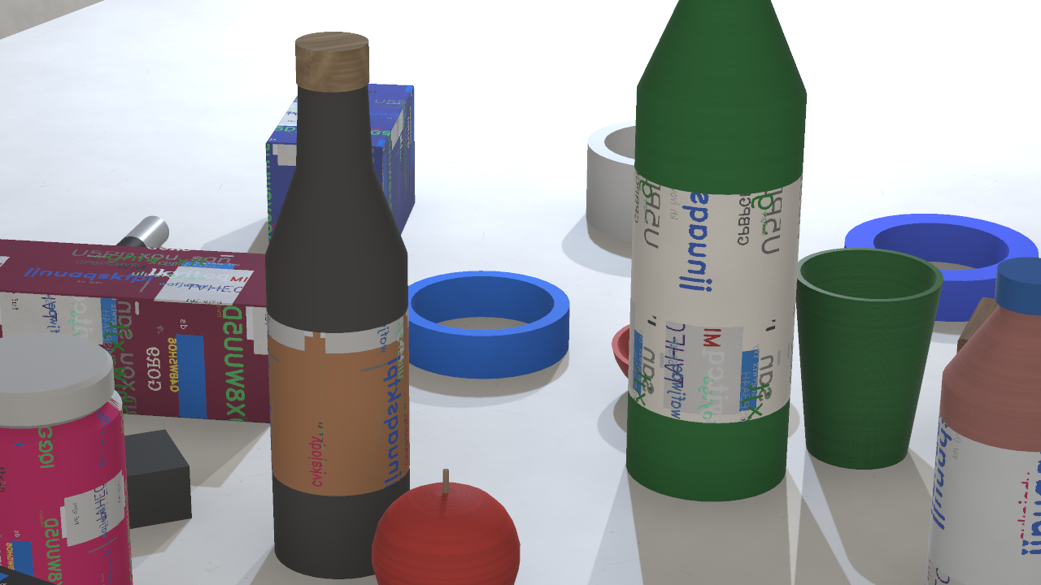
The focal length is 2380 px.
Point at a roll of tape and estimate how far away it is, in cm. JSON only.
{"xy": [486, 345], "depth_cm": 121.7}
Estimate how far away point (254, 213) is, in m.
1.45
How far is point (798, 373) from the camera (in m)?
1.23
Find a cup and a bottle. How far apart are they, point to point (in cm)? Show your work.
Cup: pixel (863, 351), depth ≈ 109.9 cm
Bottle: pixel (336, 327), depth ≈ 98.1 cm
Offset in the image plane ≈ 23.5 cm
Depth offset = 109.9 - 98.1 = 11.8 cm
Distance = √(offset in the image plane² + depth offset²) = √(23.5² + 11.8²) = 26.3 cm
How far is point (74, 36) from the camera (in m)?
1.82
